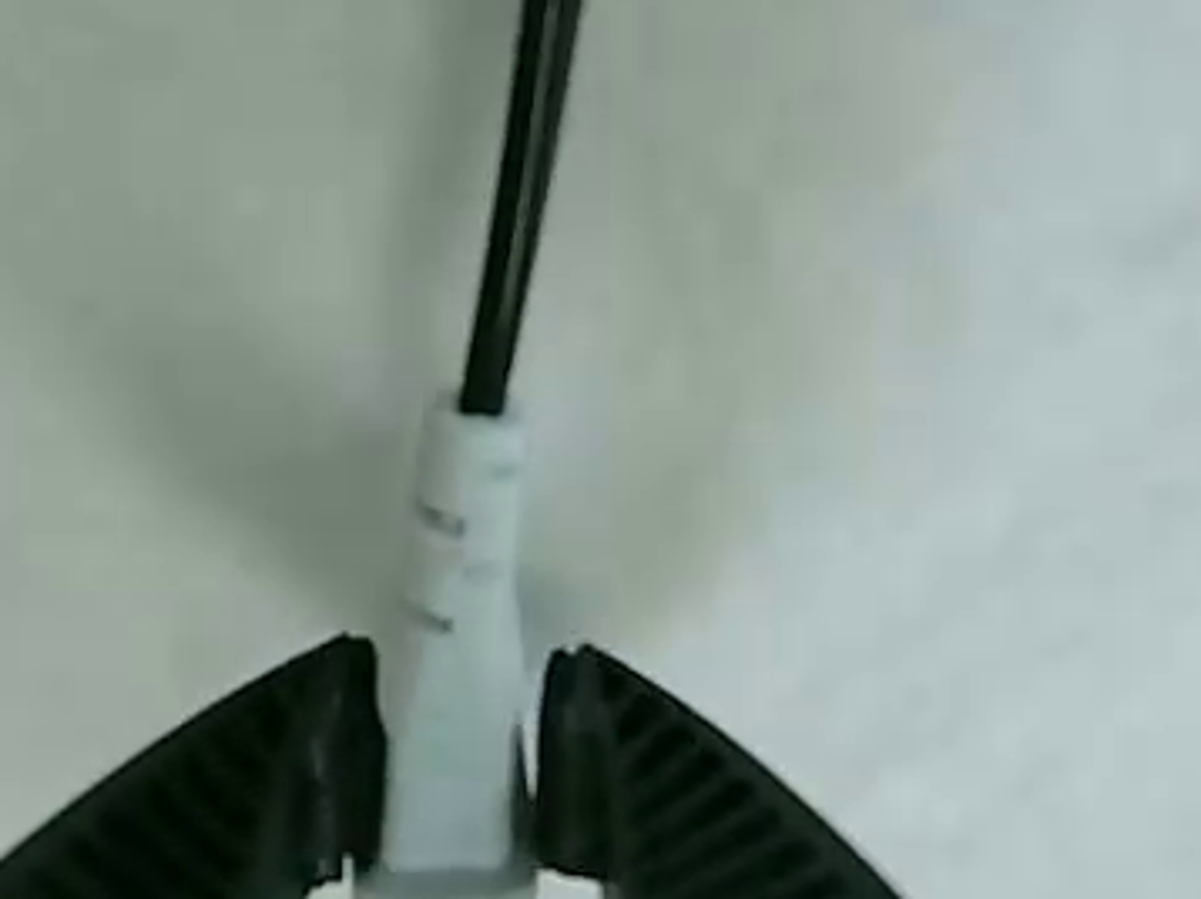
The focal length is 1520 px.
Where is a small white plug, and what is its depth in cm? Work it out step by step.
Position in the image: (454, 877)
Opposite edges: (380, 694), (523, 711)
Span in pixels = √((523 − 380)² + (711 − 694)²) = 144 px
Physical span ≈ 1.2 cm
Distance from the camera = focal length × physical span ÷ span in pixels = 1520 × 1.2 ÷ 144 = 12.7 cm
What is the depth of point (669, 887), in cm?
10.0
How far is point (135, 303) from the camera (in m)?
0.117
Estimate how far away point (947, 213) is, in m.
0.104
